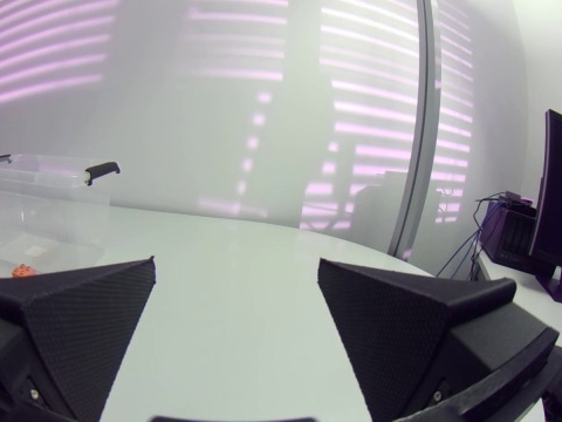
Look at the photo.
nearest pick (the spot at pixel <91, 246>, the spot at pixel <292, 114>) ... The spot at pixel <91, 246>
depth at the spot at pixel <301, 97> ... 76.4 cm
range to the spot at pixel <19, 260> ... 29.4 cm
